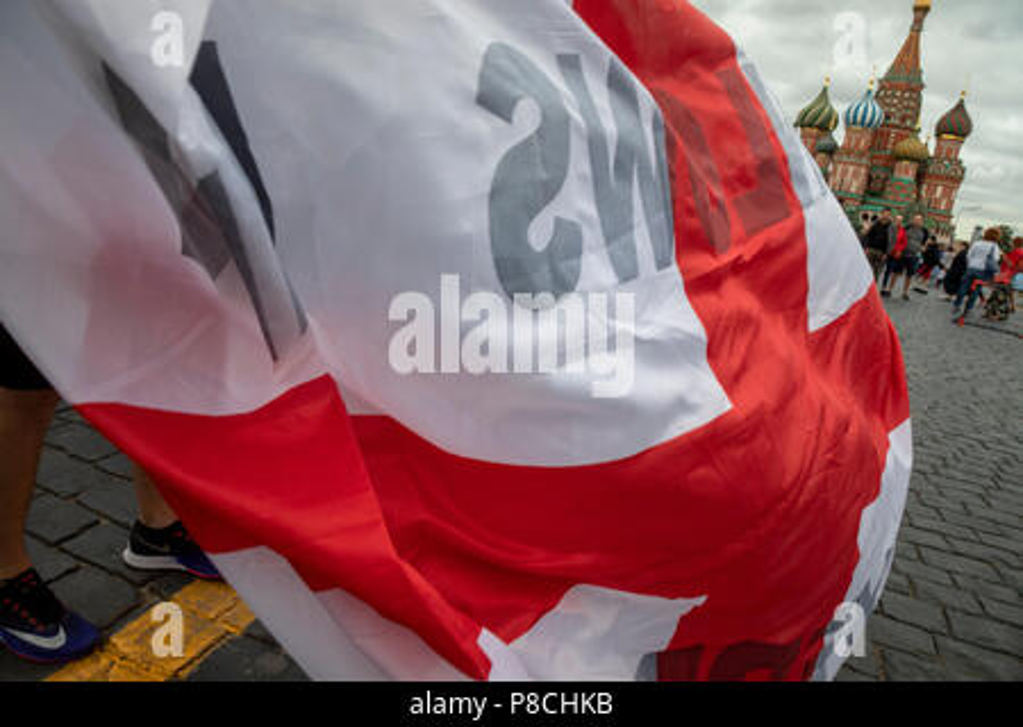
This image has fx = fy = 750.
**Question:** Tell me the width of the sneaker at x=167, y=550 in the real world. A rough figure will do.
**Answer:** ~0.1 m.

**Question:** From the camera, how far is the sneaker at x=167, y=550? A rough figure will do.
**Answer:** ~1.5 m.

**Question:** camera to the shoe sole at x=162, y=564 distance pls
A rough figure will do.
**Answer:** ~1.5 m.

